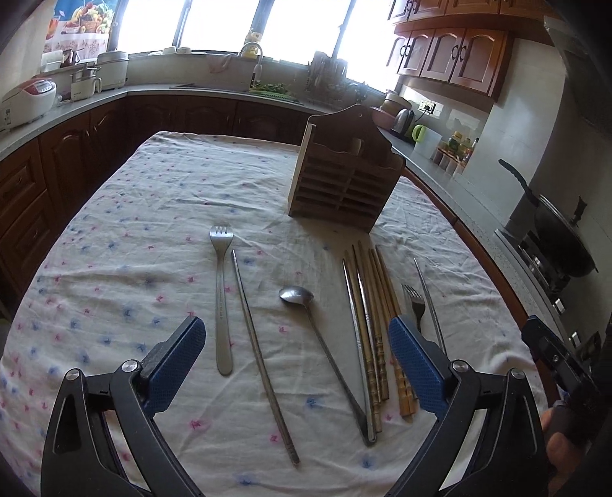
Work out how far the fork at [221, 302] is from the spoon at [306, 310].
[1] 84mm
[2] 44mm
1

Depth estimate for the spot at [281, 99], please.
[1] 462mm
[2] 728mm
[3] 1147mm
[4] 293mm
3

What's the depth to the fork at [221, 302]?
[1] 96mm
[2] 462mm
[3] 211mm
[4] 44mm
3

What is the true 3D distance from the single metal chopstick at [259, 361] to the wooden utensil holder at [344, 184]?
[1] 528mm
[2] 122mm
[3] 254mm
3

